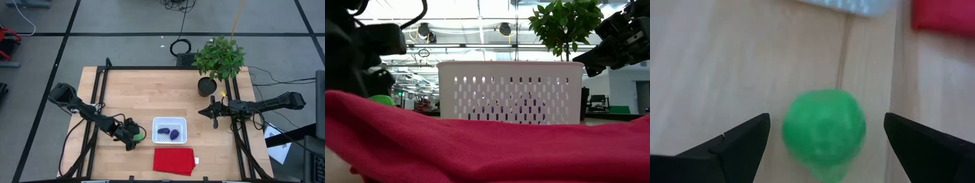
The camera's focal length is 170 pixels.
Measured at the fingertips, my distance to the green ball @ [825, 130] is 0.016 meters.
